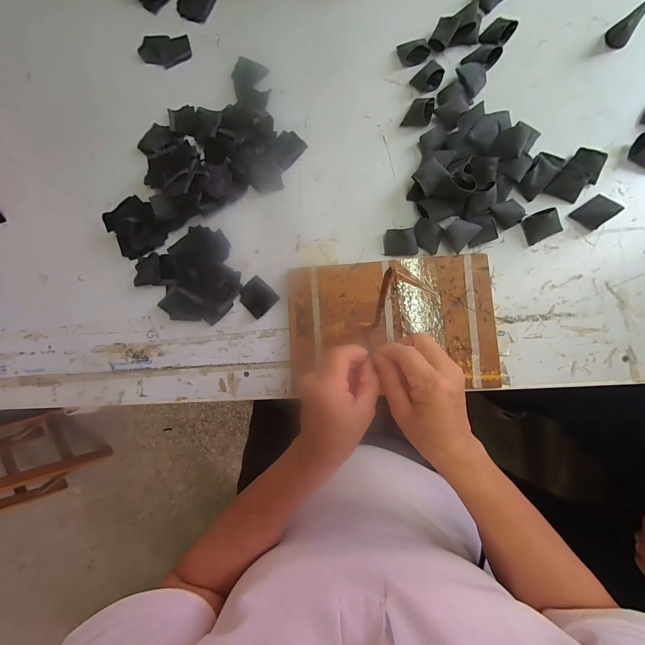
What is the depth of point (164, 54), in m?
0.495
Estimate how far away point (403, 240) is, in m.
0.392
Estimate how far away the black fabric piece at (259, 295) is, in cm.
42.6
